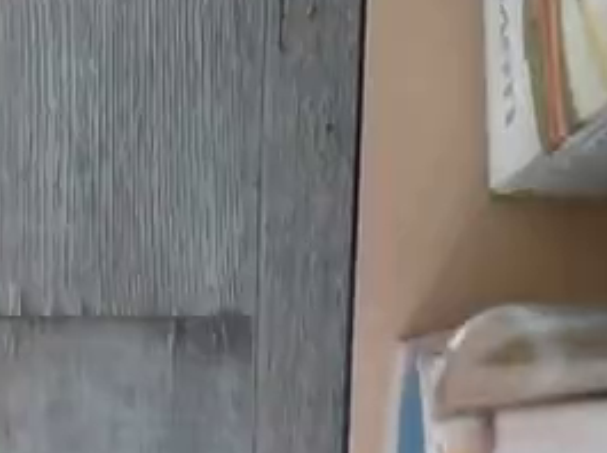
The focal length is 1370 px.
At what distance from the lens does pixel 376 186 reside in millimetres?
312

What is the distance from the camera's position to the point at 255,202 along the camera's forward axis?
392 millimetres

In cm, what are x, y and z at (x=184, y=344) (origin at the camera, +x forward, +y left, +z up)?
(38.9, 3.2, -3.2)

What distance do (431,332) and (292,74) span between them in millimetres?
115

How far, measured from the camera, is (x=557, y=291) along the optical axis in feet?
1.003

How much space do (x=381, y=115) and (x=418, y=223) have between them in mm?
26

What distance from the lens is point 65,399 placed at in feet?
1.277

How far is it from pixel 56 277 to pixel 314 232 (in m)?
0.072

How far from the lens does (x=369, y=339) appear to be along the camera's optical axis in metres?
0.310

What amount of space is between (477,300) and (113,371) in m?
0.124

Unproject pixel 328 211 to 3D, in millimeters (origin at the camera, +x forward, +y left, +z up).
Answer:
(391, -7, 4)

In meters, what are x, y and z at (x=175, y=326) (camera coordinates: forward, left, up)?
(0.390, 0.035, -0.027)

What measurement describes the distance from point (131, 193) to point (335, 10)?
7.8 centimetres

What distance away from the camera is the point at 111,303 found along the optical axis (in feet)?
1.283

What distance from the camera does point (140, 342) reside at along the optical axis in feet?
1.279

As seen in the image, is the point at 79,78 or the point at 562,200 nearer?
the point at 562,200

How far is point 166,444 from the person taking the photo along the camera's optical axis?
38.7 centimetres

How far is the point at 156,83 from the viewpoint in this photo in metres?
0.397

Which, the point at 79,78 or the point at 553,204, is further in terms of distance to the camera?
the point at 79,78

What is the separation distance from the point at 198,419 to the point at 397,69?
0.125 metres

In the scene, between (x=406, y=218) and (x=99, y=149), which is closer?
(x=406, y=218)
